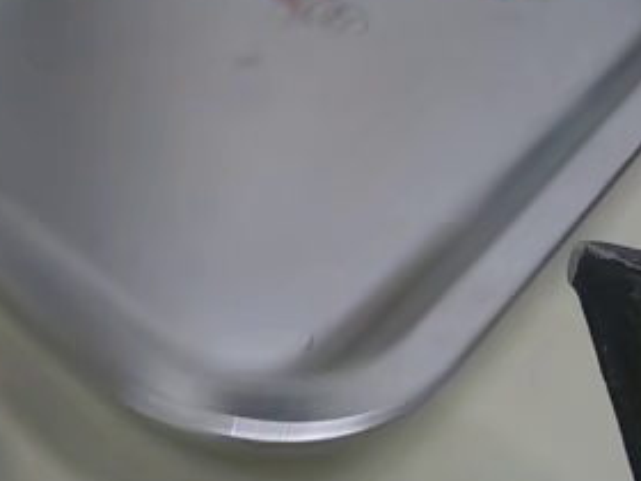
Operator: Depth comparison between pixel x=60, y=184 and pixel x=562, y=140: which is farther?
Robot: Pixel x=562, y=140
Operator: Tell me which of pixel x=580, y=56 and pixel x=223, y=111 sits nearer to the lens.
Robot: Pixel x=223, y=111
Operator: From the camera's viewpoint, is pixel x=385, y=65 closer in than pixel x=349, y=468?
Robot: No
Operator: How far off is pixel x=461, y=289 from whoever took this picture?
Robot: 18.5cm
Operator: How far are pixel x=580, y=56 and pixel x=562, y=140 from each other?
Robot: 5.1cm
